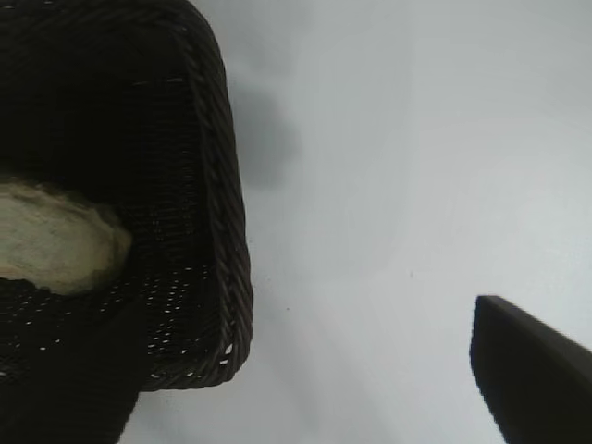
[request] Camera-to-surface at (513, 65) range?
[reply] About 27.8cm.
[request] From the camera, how far is the surface at (501, 274)?
[reply] About 30.0cm.
[request] Please report the distance between the lens and the surface at (264, 321).
[reply] About 32.0cm.
